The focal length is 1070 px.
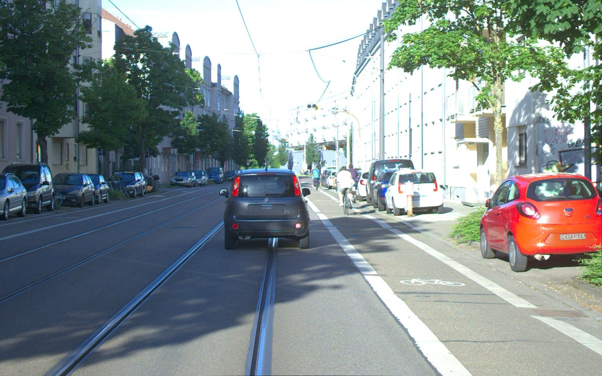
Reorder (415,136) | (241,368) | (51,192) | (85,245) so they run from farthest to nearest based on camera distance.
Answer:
1. (415,136)
2. (51,192)
3. (85,245)
4. (241,368)

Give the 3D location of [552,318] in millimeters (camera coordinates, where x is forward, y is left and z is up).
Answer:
(11502, -2711, -1432)

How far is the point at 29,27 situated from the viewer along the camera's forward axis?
146 feet

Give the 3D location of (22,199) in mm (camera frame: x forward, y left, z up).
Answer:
(34509, 8887, -499)

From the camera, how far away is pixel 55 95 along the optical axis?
144ft

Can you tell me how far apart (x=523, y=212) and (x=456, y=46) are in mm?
6239

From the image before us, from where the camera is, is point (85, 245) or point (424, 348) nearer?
point (424, 348)

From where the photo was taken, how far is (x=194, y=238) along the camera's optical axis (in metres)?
22.3

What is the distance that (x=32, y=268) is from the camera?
15.9 m

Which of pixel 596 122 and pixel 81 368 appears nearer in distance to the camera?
pixel 81 368

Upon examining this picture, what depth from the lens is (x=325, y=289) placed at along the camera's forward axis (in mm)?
13373

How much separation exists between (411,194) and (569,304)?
852 inches

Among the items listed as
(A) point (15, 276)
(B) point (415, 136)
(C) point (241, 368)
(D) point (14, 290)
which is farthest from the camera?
(B) point (415, 136)

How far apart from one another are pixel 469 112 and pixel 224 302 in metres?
30.2

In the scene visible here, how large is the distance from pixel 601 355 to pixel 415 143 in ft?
180

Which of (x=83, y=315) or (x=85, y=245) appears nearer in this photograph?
(x=83, y=315)

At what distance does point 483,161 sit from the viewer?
43.8 m

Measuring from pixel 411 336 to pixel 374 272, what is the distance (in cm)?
622

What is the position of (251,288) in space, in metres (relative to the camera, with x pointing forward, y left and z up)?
(13.32, 0.58, -1.28)

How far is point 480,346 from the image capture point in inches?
370

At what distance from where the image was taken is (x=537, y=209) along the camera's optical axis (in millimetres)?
16444

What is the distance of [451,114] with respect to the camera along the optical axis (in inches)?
1924

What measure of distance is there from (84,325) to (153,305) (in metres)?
1.43
